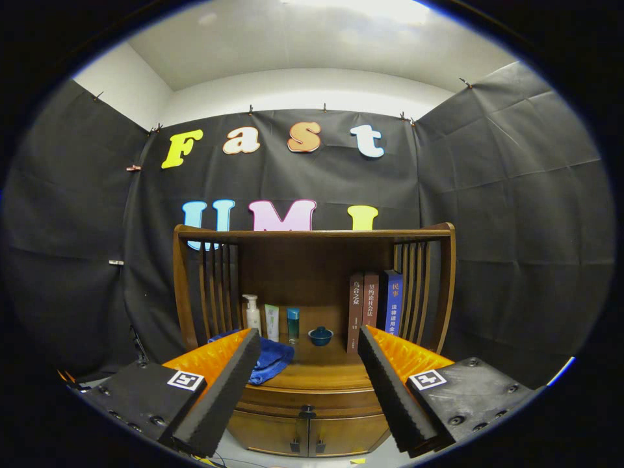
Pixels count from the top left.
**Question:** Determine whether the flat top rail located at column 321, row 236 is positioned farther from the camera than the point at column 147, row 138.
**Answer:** no

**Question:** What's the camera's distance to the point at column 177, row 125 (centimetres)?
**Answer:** 112.8 cm

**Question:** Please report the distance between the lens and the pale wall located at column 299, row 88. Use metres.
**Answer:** 1.244 m

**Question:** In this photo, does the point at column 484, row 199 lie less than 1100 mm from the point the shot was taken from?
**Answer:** yes

